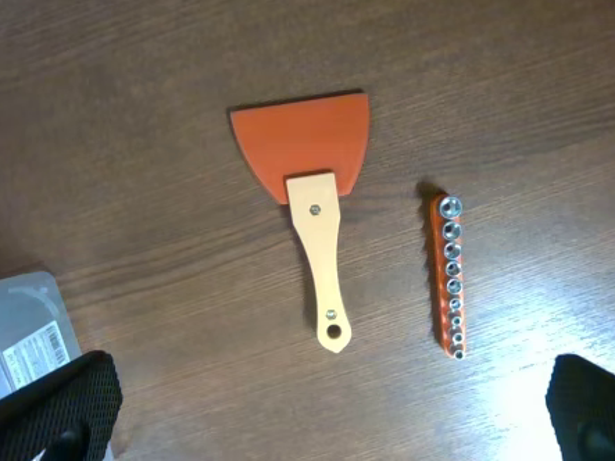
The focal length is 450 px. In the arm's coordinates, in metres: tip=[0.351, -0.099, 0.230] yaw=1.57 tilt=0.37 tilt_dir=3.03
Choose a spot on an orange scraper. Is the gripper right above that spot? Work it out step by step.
Orange scraper: at (313, 197)
Spot straight below the gripper: (317, 238)
Gap right in the picture ≈ -0.003 m
Gap up in the picture ≈ 0.029 m
Picture right, in the arm's axes = (cos(yaw), sin(yaw)) = (cos(1.57), sin(1.57)) = (0.001, 1.000)
Picture up, in the arm's axes = (-sin(yaw), cos(yaw)) = (-1.000, 0.001)
Move = gap right × picture right + gap up × picture up = -0.003 × (0.001, 1.000) + 0.029 × (-1.000, 0.001) = (-0.029, -0.003) m
New position = tip + move = (0.351, -0.099) + (-0.029, -0.003) = (0.322, -0.102) m
Distance to move = √((-0.029)² + (-0.003)²) = 0.029 m
Lined up (within 0.02 m)? 0.029 ≥ 0.02, so no
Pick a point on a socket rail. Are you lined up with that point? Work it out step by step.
Socket rail: at (447, 274)
Spot straight below the gripper: (317, 238)
Gap right in the picture ≈ 0.094 m
Gap up in the picture ≈ -0.026 m
Picture right, in the arm's axes = (cos(yaw), sin(yaw)) = (cos(1.57), sin(1.57)) = (0.001, 1.000)
Picture up, in the arm's axes = (-sin(yaw), cos(yaw)) = (-1.000, 0.001)
Move = gap right × picture right + gap up × picture up = 0.094 × (0.001, 1.000) + (-0.026) × (-1.000, 0.001) = (0.026, 0.094) m
New position = tip + move = (0.351, -0.099) + (0.026, 0.094) = (0.377, -0.005) m
Distance to move = √(0.026² + 0.094²) = 0.098 m
Lined up (within 0.02 m)? 0.098 ≥ 0.02, so no
